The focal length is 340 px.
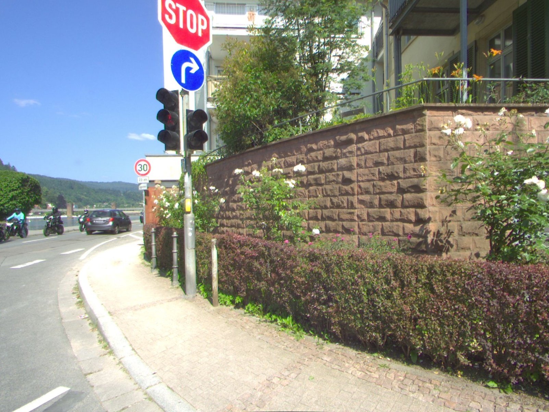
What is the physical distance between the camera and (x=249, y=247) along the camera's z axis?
427 centimetres

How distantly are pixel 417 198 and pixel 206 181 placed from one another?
20.6ft

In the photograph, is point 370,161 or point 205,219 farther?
point 205,219

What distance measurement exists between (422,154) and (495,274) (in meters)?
1.67

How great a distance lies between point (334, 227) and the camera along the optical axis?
16.9 ft

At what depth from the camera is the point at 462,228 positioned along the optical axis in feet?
13.3

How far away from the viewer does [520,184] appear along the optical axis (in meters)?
2.91

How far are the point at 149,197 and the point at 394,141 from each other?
10.1 meters

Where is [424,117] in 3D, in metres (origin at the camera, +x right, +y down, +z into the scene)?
(1.84, -1.04, 4.09)

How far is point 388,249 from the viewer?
3868mm

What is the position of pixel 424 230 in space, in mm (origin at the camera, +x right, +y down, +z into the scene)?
(1852, 293, 4075)

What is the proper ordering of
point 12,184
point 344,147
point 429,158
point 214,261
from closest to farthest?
point 429,158
point 214,261
point 344,147
point 12,184

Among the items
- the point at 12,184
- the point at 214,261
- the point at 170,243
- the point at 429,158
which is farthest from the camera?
the point at 12,184

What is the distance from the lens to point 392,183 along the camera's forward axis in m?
4.41

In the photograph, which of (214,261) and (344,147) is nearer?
(214,261)

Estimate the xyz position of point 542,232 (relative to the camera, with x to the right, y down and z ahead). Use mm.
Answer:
(2213, 211, 2706)

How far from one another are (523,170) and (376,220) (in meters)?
1.91

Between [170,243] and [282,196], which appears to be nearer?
[282,196]

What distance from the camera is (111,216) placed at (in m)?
20.3

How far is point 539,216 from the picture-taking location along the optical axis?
102 inches

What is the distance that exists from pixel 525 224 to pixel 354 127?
2.68 metres

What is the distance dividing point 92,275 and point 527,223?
7.44 m

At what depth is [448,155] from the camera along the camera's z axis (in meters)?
4.06
